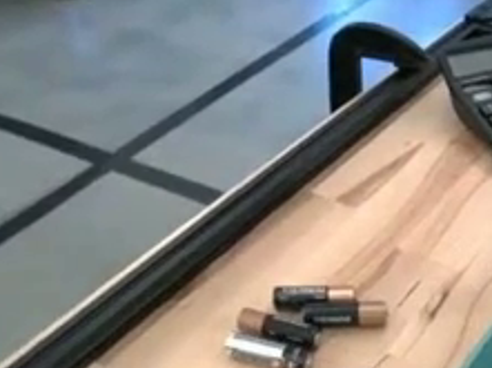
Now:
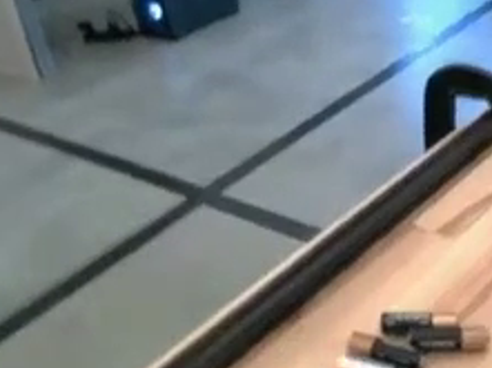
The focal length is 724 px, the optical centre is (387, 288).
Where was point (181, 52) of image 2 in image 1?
[85, 8]
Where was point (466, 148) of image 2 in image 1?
[370, 112]
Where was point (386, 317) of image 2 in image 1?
[279, 292]
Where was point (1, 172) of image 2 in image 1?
out of view
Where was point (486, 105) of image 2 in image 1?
[392, 67]
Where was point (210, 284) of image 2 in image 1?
[118, 254]
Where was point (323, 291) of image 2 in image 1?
[214, 264]
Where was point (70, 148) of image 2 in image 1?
out of view
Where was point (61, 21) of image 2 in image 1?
out of view
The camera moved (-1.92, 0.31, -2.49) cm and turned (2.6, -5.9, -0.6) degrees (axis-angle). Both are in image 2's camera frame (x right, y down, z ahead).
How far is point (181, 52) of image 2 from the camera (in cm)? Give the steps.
Same point in image 1: (85, 8)
Lens distortion: small
Without the rotation = (85, 8) rotated by (-2.6, 5.9, 0.6) degrees = (176, 52)
Disparity in x = 176 - 181 = -5 px, too small to triangulate
Depth ≈ 312.5 cm
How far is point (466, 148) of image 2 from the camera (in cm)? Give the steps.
Same point in image 1: (370, 112)
Lens distortion: small
Without the rotation = (370, 112) rotated by (-2.6, 5.9, 0.6) degrees = (446, 146)
Disparity in x = 446 - 466 = -20 px
Pixels from centre = 446 - 387 = 59 px
Depth = (focal length × move right - pixels from centre × move ahead) / disparity = (724 × (-1.92) - 59 × (-2.49)) / (-20) = (-1390.08 - (-146.91)) / (-20) = -1243.17 / (-20) = 62.2 cm
